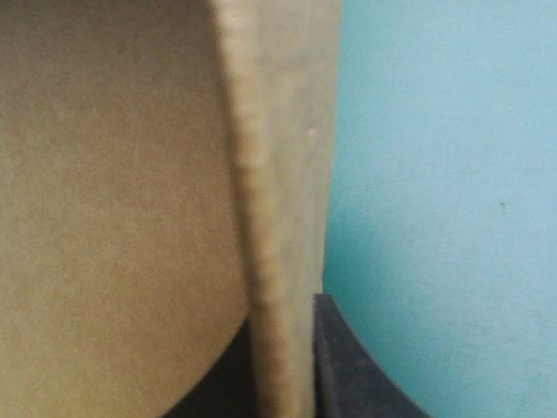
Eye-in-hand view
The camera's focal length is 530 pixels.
What's the z-distance of the surface at (420, 254) from the camera?

11.3 in

Guess how far the surface at (370, 25) is from the lens.

12.9 in

Estimate the distance between the camera and the surface at (381, 311).

11.3 in

how far is the surface at (341, 369) from the surface at (395, 304) in real life

8.1 in

What's the as-the-crow-flies distance from the surface at (373, 113) to the surface at (381, 311)?

4.5 in

